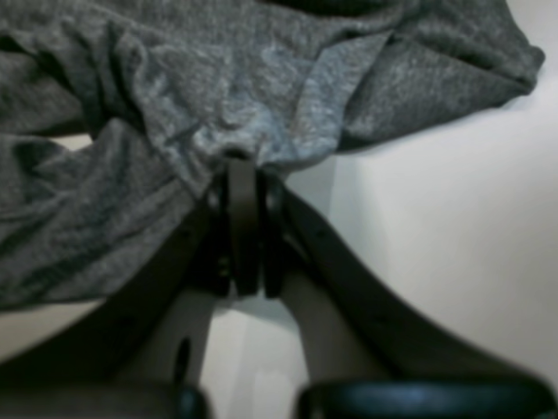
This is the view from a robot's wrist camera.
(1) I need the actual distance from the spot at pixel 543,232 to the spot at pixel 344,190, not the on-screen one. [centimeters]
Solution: 13.3
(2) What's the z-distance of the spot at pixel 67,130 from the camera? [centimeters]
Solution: 15.5
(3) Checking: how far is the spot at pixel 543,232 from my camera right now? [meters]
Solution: 0.211
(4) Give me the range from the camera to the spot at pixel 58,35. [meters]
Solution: 0.131
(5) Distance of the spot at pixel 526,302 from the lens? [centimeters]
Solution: 20.8
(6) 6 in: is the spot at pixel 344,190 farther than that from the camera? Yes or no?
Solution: Yes.
